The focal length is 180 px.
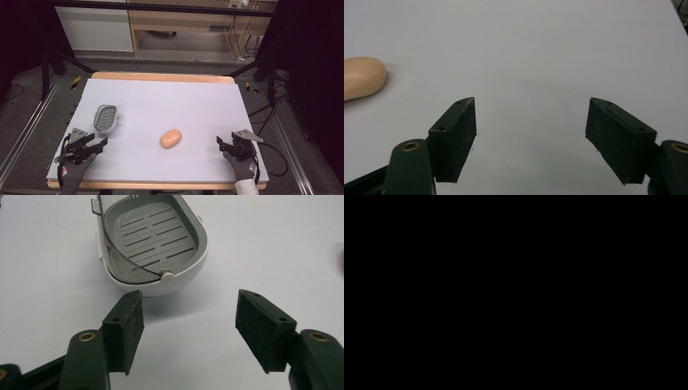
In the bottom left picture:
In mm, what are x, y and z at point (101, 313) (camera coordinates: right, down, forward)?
(-62, 19, 155)

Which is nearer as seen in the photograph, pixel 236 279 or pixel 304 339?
pixel 304 339

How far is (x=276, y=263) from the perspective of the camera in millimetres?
215

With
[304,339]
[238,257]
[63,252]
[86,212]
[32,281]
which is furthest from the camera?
[86,212]

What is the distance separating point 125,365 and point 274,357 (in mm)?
60

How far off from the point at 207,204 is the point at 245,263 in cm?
13.6

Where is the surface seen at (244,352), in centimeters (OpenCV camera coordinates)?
(6.1, 5.0, 14.5)

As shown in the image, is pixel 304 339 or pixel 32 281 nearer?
pixel 304 339

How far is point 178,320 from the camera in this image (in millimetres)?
157

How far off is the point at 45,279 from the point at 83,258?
0.041 meters

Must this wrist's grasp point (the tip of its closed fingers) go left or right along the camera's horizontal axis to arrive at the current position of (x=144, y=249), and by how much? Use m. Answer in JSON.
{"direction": "left", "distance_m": 0.035}

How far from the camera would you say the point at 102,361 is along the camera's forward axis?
0.054 metres

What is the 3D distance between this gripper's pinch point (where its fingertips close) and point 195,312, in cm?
5.4

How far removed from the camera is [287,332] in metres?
0.068

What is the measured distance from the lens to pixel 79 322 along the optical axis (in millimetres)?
149

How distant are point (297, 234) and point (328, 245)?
0.043 m

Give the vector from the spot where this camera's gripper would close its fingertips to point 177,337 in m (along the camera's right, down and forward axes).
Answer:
(-0.006, 0.031, 0.035)

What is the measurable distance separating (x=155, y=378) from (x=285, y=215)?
0.326 m

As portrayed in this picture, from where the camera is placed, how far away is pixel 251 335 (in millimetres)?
86

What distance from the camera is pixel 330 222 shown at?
29.3 centimetres

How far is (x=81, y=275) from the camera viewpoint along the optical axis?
0.177 m

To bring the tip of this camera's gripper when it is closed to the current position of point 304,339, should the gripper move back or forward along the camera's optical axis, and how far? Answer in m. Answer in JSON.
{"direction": "back", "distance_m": 0.051}

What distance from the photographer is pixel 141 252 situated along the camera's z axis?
6.05 inches

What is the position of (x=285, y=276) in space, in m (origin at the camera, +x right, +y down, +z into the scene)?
(0.132, -0.018, 0.202)

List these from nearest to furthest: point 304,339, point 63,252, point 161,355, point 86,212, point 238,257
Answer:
point 304,339 → point 161,355 → point 63,252 → point 238,257 → point 86,212

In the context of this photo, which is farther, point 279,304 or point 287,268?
point 287,268

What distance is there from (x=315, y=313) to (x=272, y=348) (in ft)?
0.484
